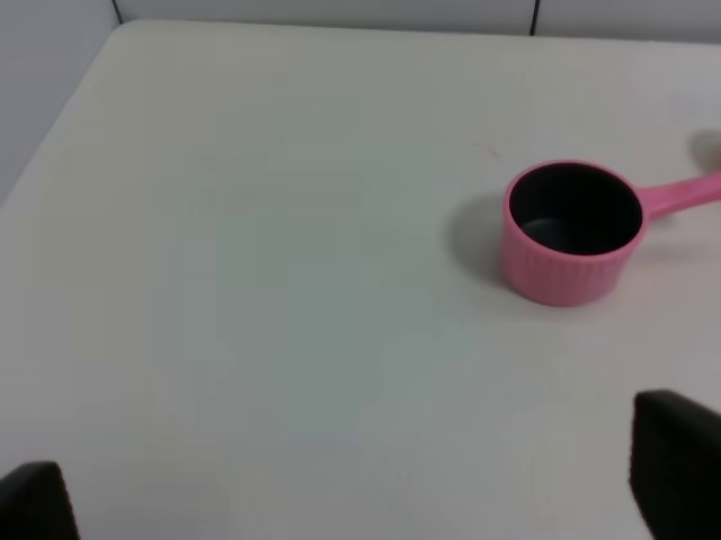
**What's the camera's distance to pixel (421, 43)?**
About 66.1 cm from the camera.

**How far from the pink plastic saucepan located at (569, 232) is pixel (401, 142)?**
Approximately 16.8 cm.

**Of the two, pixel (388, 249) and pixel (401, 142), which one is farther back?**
Pixel (401, 142) sits farther back.

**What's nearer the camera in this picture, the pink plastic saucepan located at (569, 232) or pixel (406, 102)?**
The pink plastic saucepan located at (569, 232), it seems.

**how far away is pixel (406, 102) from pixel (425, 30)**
About 11.9 cm apart.

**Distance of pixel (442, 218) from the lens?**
Roughly 50.8 cm.

